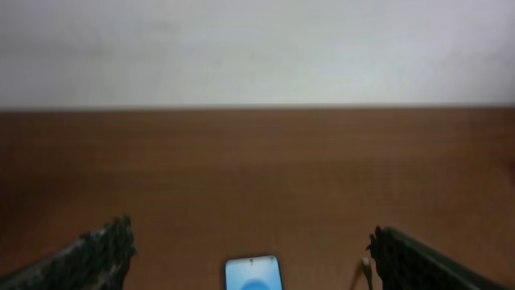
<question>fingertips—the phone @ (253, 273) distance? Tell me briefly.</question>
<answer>Measured from the fingertips, the phone @ (253, 273) is 290 millimetres away.</answer>
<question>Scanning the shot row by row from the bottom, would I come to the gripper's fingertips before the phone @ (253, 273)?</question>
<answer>No.</answer>
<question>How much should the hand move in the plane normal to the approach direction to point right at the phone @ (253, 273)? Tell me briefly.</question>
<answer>Shift 6 millimetres to the left and 237 millimetres down.</answer>
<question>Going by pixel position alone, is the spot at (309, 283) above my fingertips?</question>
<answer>No.</answer>
